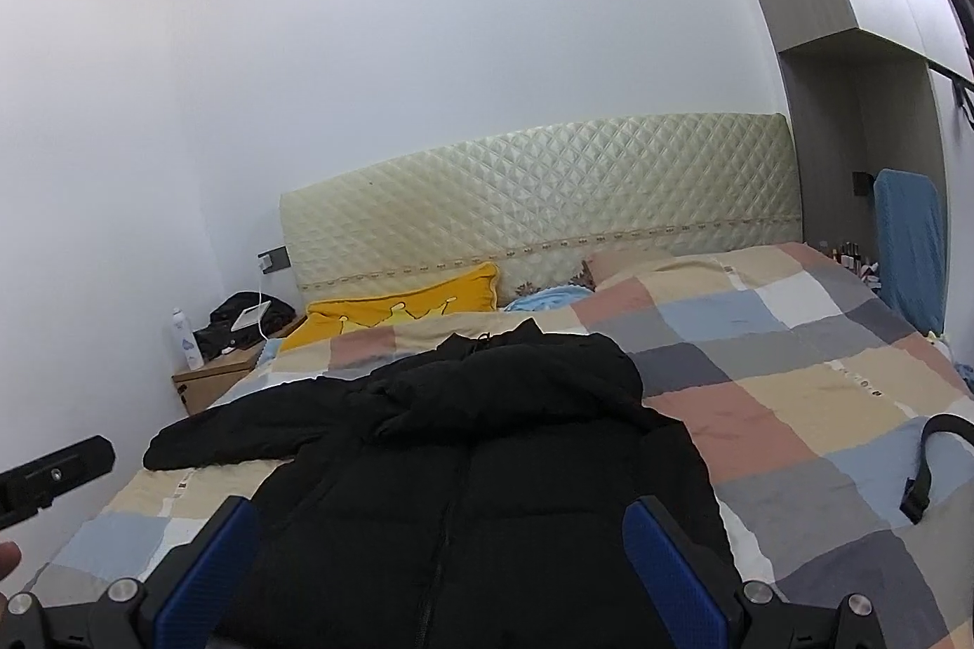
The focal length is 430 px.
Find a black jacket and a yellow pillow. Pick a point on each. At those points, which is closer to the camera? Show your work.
Black jacket: at (443, 518), depth: about 44.7 cm
Yellow pillow: at (474, 290), depth: about 117.3 cm
Comparison: 44.7 < 117.3
Closer: black jacket
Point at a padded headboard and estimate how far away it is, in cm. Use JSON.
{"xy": [540, 198], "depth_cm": 117.9}
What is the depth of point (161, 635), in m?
0.058
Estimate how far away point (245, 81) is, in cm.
125.0
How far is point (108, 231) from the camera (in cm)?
110.9
